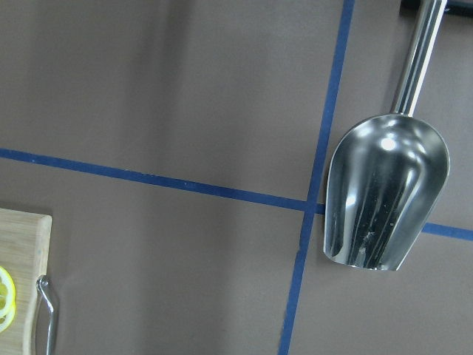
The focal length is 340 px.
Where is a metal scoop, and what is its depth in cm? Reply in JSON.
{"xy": [389, 166], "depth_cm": 29.3}
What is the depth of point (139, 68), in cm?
34.6
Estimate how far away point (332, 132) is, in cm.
33.4
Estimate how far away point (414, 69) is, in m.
0.276
